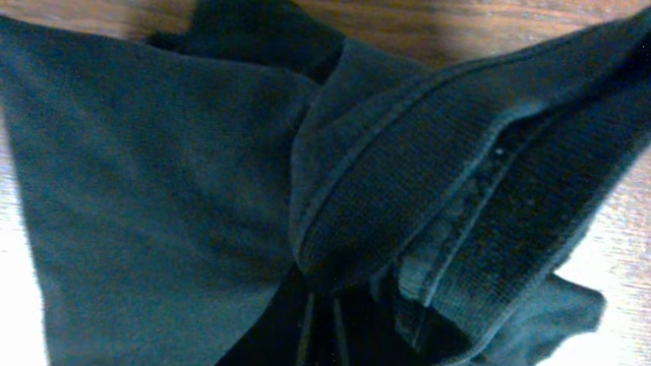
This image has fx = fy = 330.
Find the gripper-frame vertical offset from the pointing axis to the dark garment at (249,156). 0.025 m up
Sideways, where's the dark garment at (249,156) compared to the fingertips? 0.030 m left
Along the approach direction, how far must the gripper still advance to reach the dark garment at (249,156)? Around 0.054 m
